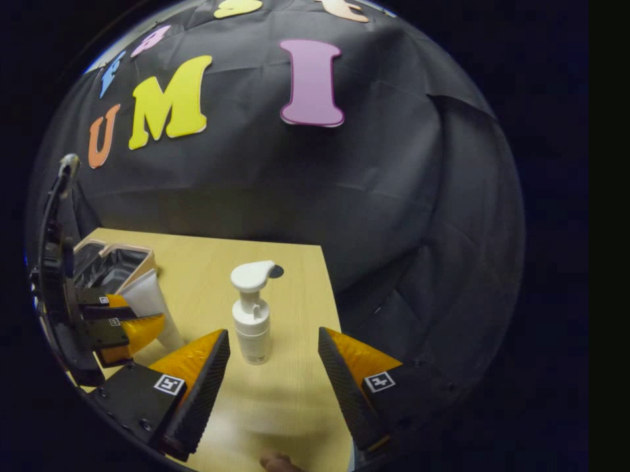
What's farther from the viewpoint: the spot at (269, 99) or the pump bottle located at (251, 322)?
The spot at (269, 99).
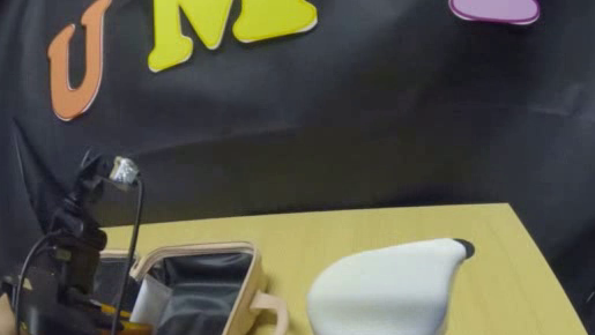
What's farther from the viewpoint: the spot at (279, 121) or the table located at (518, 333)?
The spot at (279, 121).
